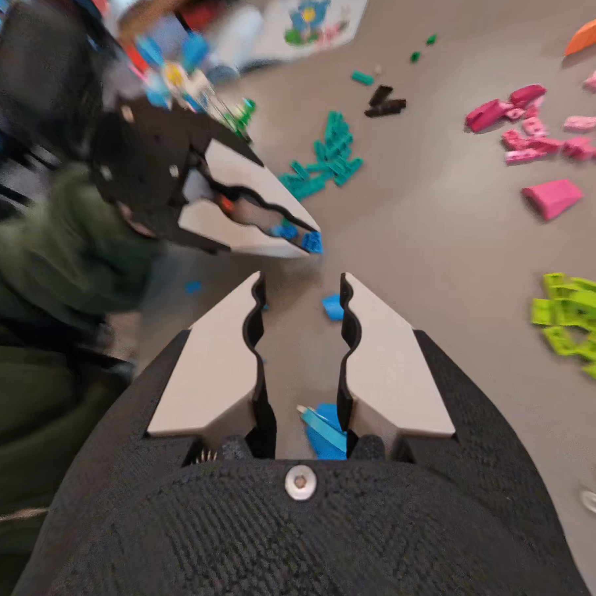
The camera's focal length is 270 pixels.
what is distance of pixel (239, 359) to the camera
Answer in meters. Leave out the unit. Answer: 0.083
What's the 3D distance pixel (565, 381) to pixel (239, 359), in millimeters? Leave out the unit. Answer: 180
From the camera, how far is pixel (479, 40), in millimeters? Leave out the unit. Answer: 249
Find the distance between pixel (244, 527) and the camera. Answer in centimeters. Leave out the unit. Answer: 4.5
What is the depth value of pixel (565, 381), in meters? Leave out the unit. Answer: 0.144
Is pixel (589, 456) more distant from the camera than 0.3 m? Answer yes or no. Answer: No
